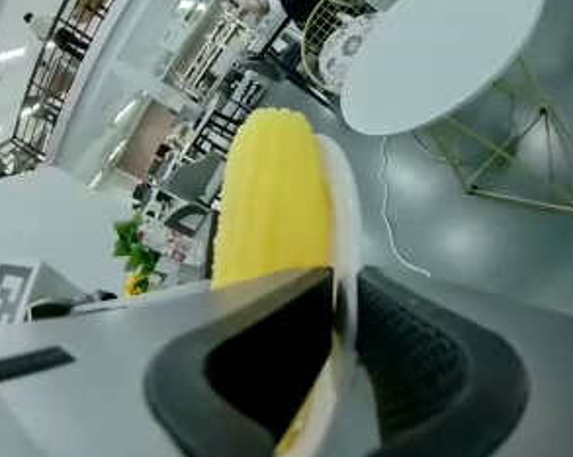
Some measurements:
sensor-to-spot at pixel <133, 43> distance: 13 ft.
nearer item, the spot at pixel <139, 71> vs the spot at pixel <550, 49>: The spot at pixel <550, 49>.
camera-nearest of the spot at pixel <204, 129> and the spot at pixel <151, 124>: The spot at pixel <204, 129>.
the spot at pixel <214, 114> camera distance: 10 ft.
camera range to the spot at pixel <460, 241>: 3 ft.
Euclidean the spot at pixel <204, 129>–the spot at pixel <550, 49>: 9 ft.
